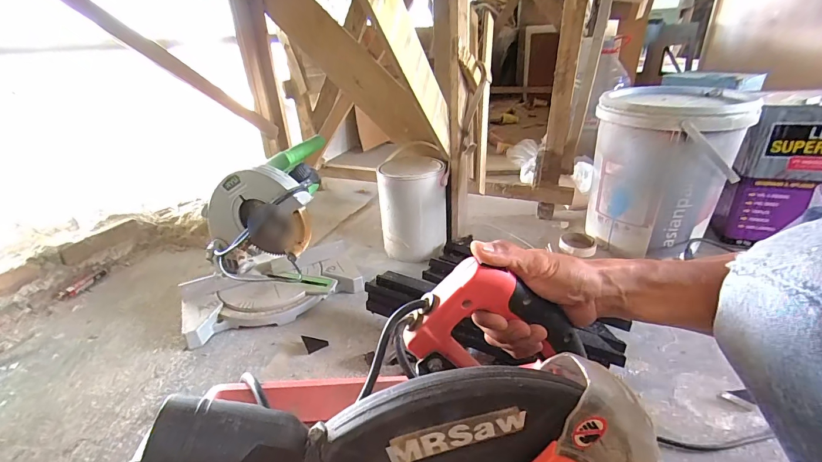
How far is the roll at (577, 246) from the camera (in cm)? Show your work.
Edges: (558, 240), (596, 247)
Physical size: about 10.2 cm
Size in the image = sqrt((596 - 558)^2 + (247 - 240)^2) = 39 px
Focal length: about 370 px
Depth = focal length * physical size / size in the image = 370 * 10.2 / 39 = 96.8 cm
